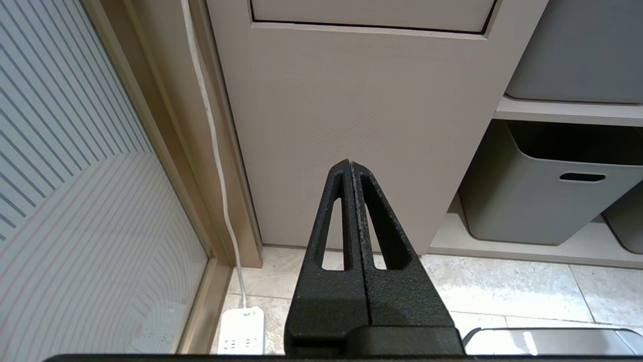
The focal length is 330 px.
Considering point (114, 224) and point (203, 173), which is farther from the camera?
point (203, 173)

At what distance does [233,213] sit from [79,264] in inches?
13.98

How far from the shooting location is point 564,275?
2.645 feet

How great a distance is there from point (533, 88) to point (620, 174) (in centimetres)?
27.8

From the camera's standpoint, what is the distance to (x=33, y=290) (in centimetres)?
29.7

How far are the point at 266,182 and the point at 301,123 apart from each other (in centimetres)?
18.1

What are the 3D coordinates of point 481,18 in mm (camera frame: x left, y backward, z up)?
(-207, -408, 213)

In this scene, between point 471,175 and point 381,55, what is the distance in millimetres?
524

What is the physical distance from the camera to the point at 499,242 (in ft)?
2.73

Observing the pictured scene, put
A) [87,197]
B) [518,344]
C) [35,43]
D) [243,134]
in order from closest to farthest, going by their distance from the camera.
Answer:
[35,43] < [87,197] < [518,344] < [243,134]

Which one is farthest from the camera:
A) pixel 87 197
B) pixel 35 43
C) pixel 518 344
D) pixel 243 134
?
pixel 243 134

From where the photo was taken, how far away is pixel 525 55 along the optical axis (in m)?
0.48

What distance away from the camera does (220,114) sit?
506mm

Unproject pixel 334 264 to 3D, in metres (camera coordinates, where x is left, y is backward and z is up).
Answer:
(-0.045, -0.876, -0.207)

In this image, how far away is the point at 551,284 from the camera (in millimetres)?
792

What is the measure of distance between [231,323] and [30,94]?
589 mm

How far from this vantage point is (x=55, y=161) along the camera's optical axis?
0.31m

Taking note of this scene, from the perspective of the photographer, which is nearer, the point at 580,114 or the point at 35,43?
the point at 35,43

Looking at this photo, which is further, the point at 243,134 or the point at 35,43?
the point at 243,134

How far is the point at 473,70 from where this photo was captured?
17.57 inches

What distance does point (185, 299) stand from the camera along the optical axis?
2.069 feet

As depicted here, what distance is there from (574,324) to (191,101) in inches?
36.15

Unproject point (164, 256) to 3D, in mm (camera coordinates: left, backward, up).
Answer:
(252, -535, -115)
